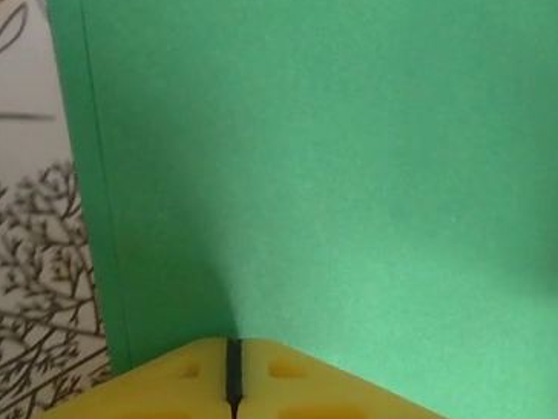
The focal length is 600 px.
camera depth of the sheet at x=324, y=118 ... 92 millimetres
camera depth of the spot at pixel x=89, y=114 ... 72 millimetres
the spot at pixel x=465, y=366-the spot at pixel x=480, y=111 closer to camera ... The spot at pixel x=480, y=111
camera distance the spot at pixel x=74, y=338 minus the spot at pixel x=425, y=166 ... -26 millimetres
